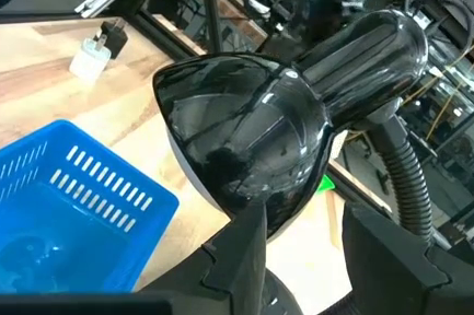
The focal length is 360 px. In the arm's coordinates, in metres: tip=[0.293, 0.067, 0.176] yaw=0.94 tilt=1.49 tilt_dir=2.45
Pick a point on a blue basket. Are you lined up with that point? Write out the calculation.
Blue basket: pixel (49, 216)
Where the gripper would land, going straight down: below the image
Gap right in the image: about -0.090 m
Gap up in the image: about 0.134 m
Image right, in the arm's axes = (cos(yaw), sin(yaw)) = (cos(0.94), sin(0.94)) = (0.590, 0.808)
Image up, in the arm's axes = (-sin(yaw), cos(yaw)) = (-0.808, 0.590)
Move = gap right * image right + gap up * image up = -0.090 * (0.590, 0.808) + 0.134 * (-0.808, 0.590) = (-0.161, 0.006) m
New position = tip + move = (0.293, 0.067) + (-0.161, 0.006) = (0.132, 0.073) m
Length of the move = sqrt((-0.161)^2 + 0.006^2) = 0.161 m
Lined up (within 0.02 m)? 0.161 >= 0.02, so no
